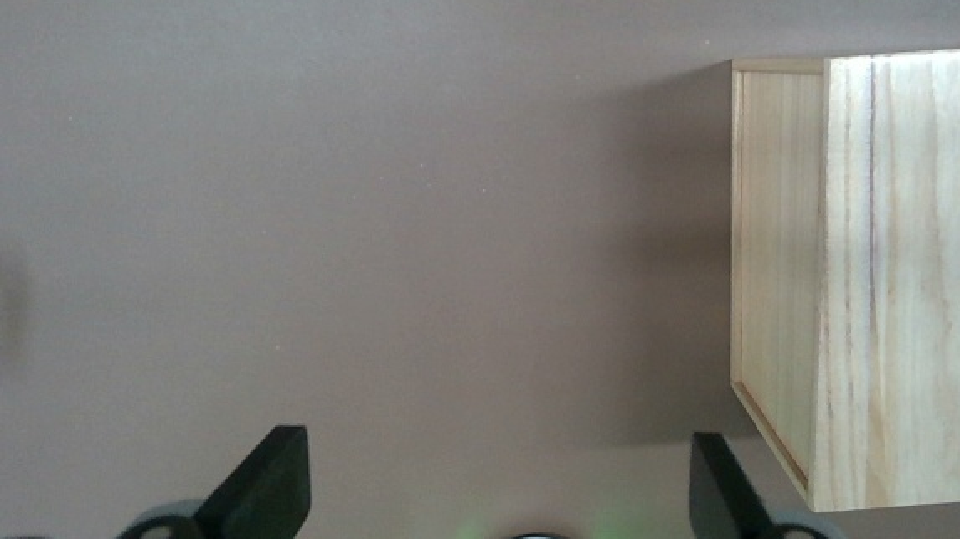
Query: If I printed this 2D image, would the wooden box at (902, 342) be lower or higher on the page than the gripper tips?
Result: higher
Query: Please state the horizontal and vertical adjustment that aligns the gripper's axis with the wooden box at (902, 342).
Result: 27.1 centimetres to the right, 4.9 centimetres down
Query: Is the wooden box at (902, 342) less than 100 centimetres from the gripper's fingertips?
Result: yep
